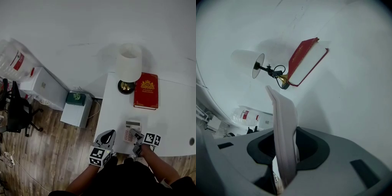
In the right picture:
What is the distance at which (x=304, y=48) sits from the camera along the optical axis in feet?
0.576

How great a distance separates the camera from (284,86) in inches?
13.58

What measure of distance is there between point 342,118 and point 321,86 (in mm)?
84

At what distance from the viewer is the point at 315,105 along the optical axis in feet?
0.443

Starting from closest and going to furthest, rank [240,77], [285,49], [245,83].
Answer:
[285,49] → [240,77] → [245,83]

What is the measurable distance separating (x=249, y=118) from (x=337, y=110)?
1.068m

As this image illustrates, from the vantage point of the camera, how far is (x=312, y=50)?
13.0 centimetres

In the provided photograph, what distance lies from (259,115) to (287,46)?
99.7cm

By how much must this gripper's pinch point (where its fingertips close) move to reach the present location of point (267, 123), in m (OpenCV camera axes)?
(-0.427, 0.365, 0.738)

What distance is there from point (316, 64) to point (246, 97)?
84.3cm

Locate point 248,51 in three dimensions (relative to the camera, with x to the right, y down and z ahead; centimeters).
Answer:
(-23.5, -24.4, 20.2)

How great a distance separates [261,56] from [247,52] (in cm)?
7.9

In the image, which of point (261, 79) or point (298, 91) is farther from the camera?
point (261, 79)

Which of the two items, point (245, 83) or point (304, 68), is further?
point (245, 83)

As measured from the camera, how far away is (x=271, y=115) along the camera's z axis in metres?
0.980

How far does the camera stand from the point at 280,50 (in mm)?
318

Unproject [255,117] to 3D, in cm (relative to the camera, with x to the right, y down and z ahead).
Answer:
(-62.8, 32.3, 82.3)

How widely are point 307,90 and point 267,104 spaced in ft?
2.319

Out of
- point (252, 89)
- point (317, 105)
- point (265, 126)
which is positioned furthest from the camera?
point (265, 126)

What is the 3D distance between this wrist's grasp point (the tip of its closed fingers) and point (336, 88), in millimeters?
117

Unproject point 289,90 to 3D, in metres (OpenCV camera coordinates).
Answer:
(-0.026, -0.041, 0.310)

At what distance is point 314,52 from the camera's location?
0.135 meters

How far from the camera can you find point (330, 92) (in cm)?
10.8

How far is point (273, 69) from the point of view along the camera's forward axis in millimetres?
413

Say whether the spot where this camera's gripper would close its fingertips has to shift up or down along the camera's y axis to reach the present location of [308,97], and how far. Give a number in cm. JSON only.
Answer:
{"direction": "up", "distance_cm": 5.4}

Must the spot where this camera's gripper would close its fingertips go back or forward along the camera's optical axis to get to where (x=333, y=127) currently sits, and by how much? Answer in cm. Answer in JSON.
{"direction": "back", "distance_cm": 2.3}

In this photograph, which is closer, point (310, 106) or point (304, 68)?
point (310, 106)
